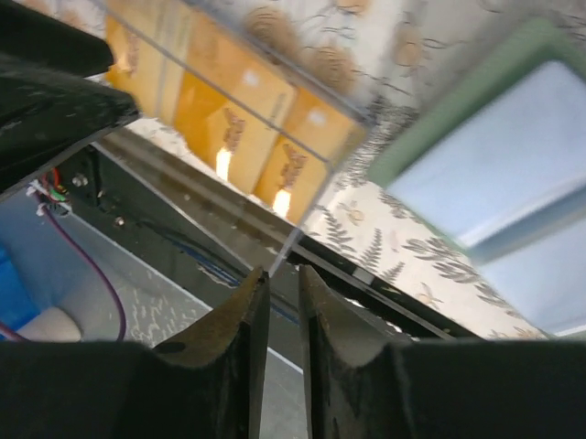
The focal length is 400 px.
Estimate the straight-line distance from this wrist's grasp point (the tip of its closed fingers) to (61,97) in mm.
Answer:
113

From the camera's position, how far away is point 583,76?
164 millimetres

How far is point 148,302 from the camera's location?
47.3 cm

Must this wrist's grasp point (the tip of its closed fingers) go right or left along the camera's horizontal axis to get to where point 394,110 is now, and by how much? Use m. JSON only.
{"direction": "right", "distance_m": 0.057}

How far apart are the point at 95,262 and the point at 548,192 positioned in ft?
1.585

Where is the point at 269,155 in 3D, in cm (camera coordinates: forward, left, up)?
(24.7, 1.5, 3.9)

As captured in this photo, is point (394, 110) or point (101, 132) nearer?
point (101, 132)

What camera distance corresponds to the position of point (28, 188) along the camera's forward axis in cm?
47.9

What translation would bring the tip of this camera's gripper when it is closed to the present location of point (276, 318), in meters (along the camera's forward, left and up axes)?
(0.207, 0.011, -0.069)

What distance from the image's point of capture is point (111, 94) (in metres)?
0.168

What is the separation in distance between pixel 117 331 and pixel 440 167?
0.545 m

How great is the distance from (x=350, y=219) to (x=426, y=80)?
101mm

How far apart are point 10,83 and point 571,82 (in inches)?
8.22

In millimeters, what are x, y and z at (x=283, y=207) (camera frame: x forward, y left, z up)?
(270, 7, 8)

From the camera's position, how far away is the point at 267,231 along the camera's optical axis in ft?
1.015

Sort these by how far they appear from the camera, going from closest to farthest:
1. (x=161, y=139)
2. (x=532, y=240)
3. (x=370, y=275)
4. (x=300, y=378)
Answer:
(x=532, y=240) → (x=370, y=275) → (x=161, y=139) → (x=300, y=378)

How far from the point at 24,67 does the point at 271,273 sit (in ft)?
0.744

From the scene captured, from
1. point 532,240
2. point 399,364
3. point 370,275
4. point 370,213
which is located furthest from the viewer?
point 370,275

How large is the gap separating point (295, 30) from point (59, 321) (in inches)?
25.56

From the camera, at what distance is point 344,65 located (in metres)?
0.212

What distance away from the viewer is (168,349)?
0.070 m

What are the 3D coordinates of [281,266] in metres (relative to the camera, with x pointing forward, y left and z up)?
(0.322, 0.009, -0.038)

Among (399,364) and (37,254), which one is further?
(37,254)

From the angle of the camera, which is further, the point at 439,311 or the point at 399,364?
the point at 439,311

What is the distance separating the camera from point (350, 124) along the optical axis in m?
0.213

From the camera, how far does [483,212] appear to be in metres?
0.203

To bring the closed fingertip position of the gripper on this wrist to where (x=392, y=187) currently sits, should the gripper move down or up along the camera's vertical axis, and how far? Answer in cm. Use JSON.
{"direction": "up", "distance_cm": 3.7}
